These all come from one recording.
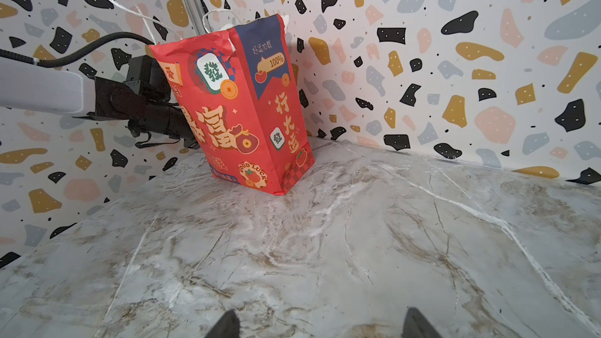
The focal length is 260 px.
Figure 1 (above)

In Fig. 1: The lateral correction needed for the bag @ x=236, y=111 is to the left.
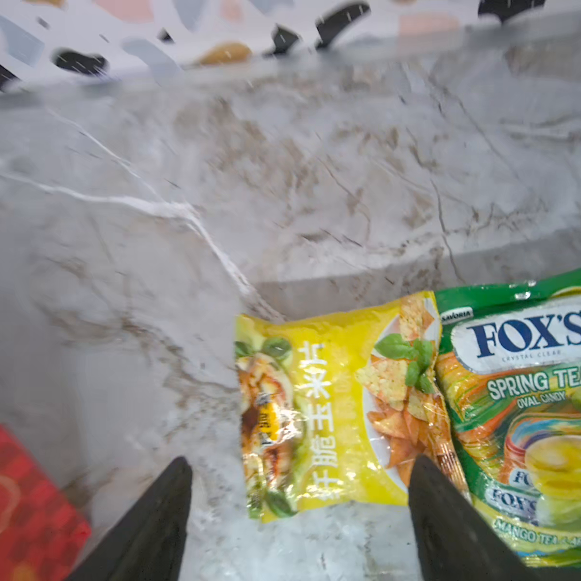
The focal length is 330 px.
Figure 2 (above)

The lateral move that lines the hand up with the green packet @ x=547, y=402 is 15.5 cm right.
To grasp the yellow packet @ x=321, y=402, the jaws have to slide right.
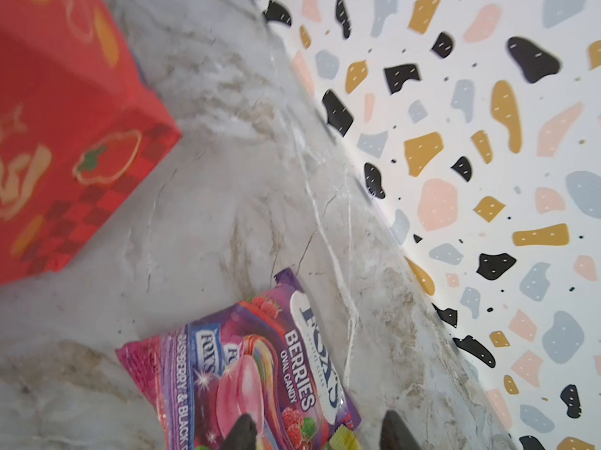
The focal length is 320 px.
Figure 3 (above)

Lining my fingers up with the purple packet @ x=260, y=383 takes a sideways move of 3.8 cm left.
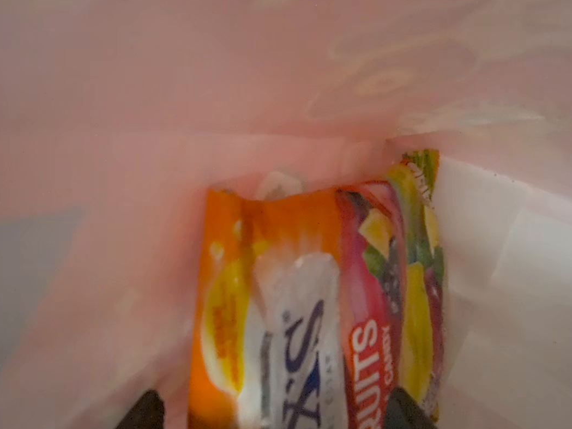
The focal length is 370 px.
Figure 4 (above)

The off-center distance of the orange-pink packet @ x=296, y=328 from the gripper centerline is 0.7 cm right.
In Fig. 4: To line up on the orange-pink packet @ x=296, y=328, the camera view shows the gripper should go up.
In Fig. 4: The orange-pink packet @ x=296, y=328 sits 9.0 cm from the camera.
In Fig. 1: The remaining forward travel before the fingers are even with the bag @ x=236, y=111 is 33.7 cm.
